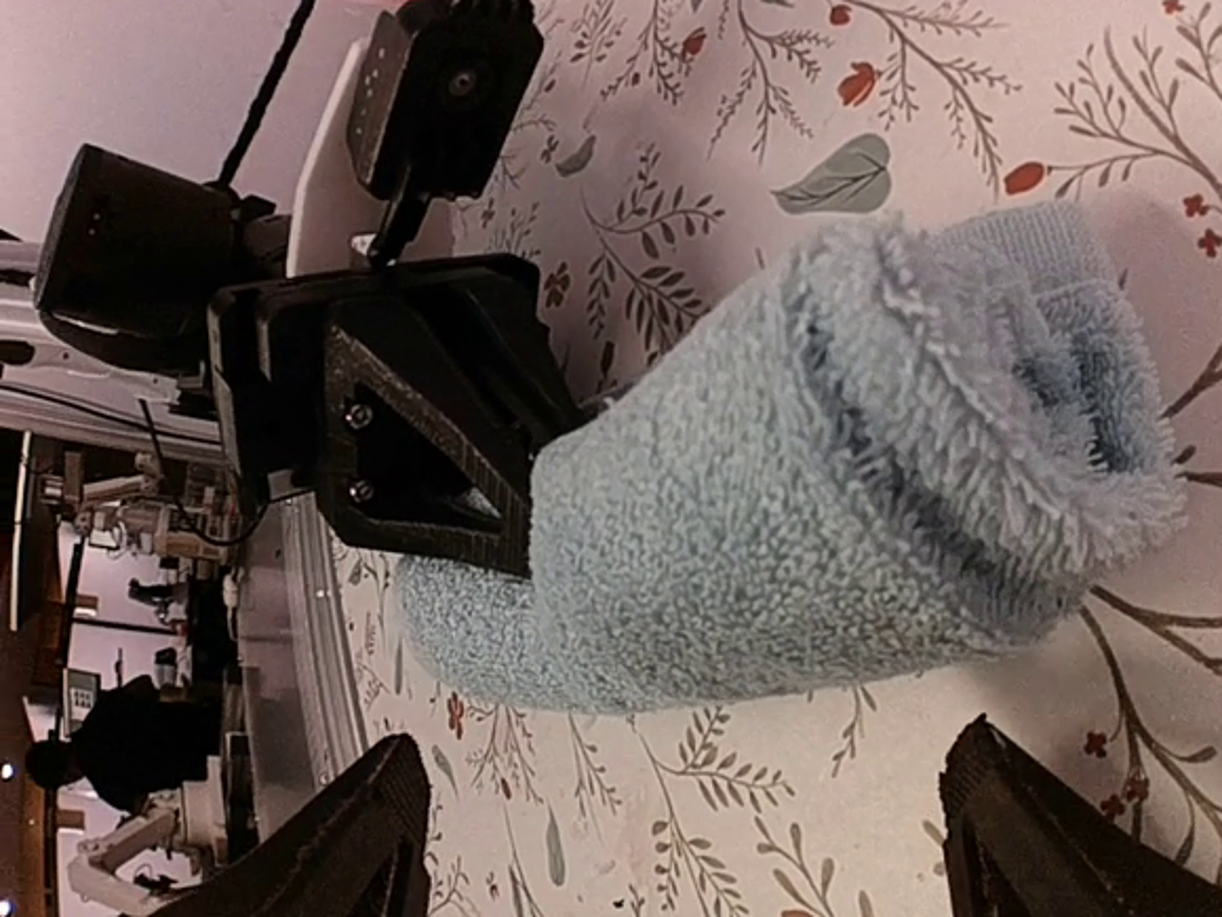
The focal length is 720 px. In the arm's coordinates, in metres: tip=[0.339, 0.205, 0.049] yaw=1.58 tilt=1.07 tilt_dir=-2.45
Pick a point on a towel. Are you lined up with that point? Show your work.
Towel: at (881, 473)
Going straight down, the gripper lands at: (867, 733)
Error right in the image ≈ 0.044 m
Error up in the image ≈ 0.035 m
Image right, in the arm's axes = (cos(yaw), sin(yaw)) = (cos(1.58), sin(1.58)) = (-0.009, 1.000)
Image up, in the arm's axes = (-sin(yaw), cos(yaw)) = (-1.000, -0.009)
Move = error right × image right + error up × image up = 0.044 × (-0.009, 1.000) + 0.035 × (-1.000, -0.009) = (-0.035, 0.044) m
Goal = tip + move = (0.339, 0.205) + (-0.035, 0.044) = (0.304, 0.249) m
Length of the move = √((-0.035)² + 0.044²) = 0.056 m
Lined up (within 0.02 m)? 0.056 ≥ 0.02, so no
